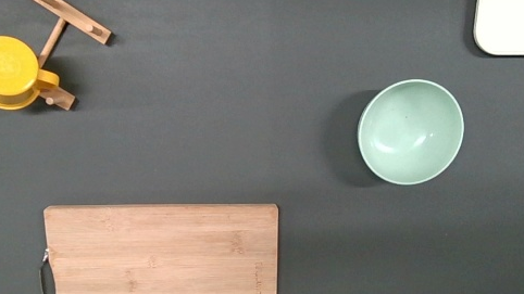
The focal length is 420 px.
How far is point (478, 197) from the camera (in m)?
0.608
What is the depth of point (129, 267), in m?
0.611
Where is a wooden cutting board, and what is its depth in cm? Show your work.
Pixel: (156, 280)
Edge pixels: (54, 280), (276, 280)
Apparent size = 276 - 54 = 222 px
True size ≈ 32.5 cm
Distance from the camera = focal length × true size / apparent size = 420 × 32.5 / 222 = 61.5 cm
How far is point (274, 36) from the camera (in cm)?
55.7
